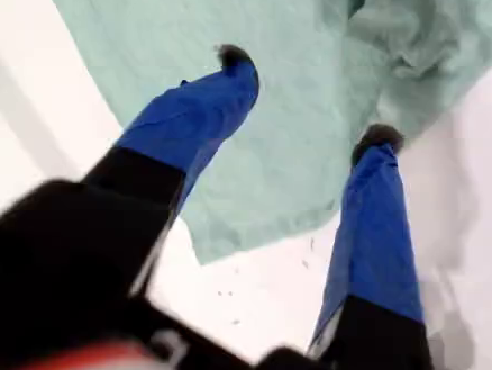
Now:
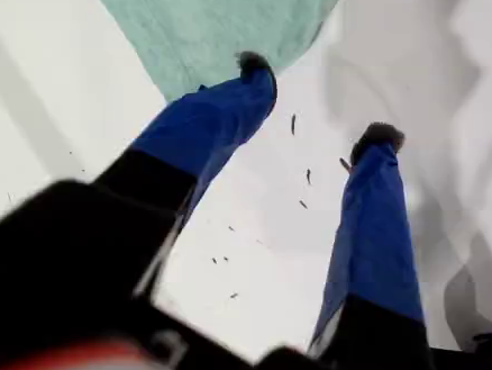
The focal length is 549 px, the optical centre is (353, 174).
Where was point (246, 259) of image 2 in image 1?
[245, 298]
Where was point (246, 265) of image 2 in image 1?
[245, 303]
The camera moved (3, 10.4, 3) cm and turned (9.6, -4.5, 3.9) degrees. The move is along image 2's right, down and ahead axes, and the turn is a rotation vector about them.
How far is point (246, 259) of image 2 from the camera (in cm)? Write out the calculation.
In image 1: (245, 298)
Lens distortion: small
Corrected for the turn = (245, 298) rotated by (-9.6, 4.5, -3.9) degrees = (297, 403)
Disparity in y = 403 - 259 = 144 px
Pixels from centre = 403 - 174 = 229 px
Depth = (focal length * move down - pixels from centre * move ahead) / disparity = (549 * 10.4 - 229 * 3) / 144 = (5709.6 - 687) / 144 = 5022.6 / 144 = 34.9 cm
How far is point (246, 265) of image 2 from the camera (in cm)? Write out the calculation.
In image 1: (245, 303)
Lens distortion: small
Corrected for the turn = (245, 303) rotated by (-9.6, 4.5, -3.9) degrees = (297, 409)
Disparity in y = 409 - 265 = 144 px
Pixels from centre = 409 - 174 = 235 px
Depth = (focal length * move down - pixels from centre * move ahead) / disparity = (549 * 10.4 - 235 * 3) / 144 = (5709.6 - 705) / 144 = 5004.6 / 144 = 34.8 cm
